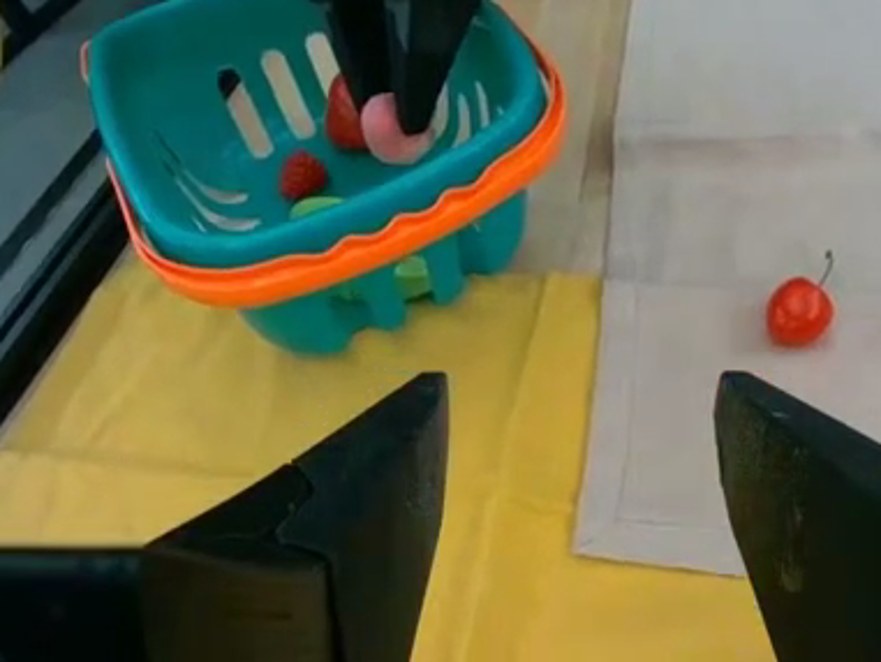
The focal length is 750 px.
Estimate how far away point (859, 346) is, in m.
0.284
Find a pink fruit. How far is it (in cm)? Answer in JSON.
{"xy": [389, 123], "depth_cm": 31.6}
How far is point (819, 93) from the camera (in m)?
0.395
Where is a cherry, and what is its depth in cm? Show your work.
Location: (801, 309)
Edge pixels: (771, 298), (831, 298)
Size in the image = 831 - 771 = 60 px
Real size ~ 2.2 cm
Distance = focal length * real size / size in the image = 750 * 2.2 / 60 = 27.5 cm
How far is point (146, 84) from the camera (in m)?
0.367
